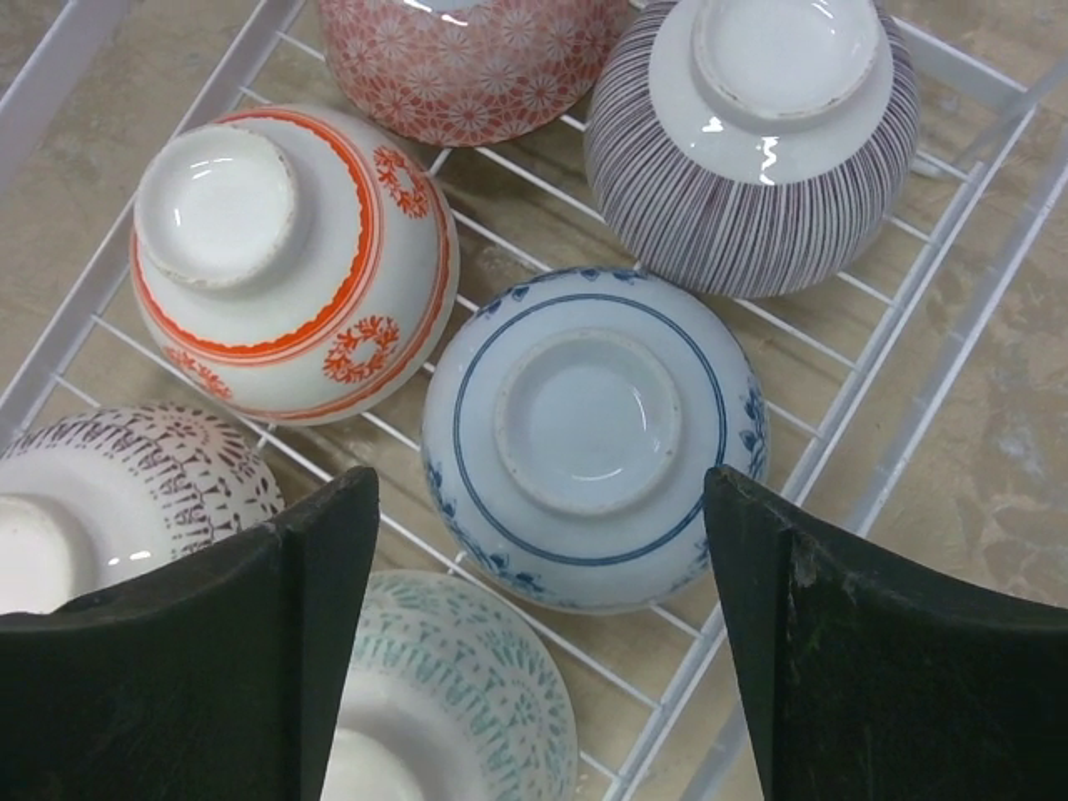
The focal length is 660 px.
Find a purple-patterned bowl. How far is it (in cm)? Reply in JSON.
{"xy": [755, 129], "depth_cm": 18.1}
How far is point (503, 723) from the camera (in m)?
0.179
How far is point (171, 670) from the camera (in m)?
0.067
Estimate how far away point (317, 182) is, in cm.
19.2
